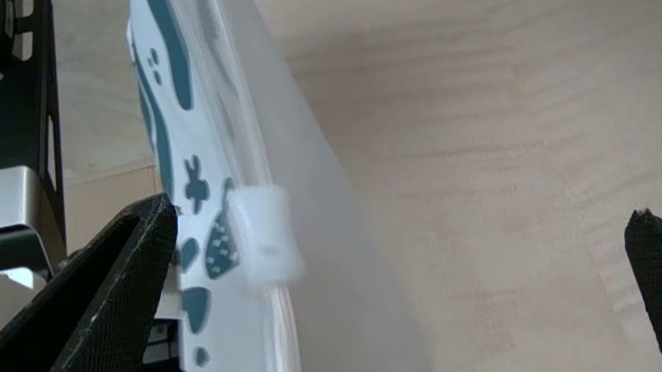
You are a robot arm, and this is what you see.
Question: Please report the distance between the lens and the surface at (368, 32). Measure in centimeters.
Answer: 29.5 cm

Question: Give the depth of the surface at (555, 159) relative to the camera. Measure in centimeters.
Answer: 24.8 cm

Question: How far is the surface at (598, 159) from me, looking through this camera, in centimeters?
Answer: 24.6 cm

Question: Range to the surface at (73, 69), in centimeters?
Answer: 140.3 cm

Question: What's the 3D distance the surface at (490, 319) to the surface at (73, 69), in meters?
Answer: 1.387 m

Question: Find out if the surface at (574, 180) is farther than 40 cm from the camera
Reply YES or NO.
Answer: NO

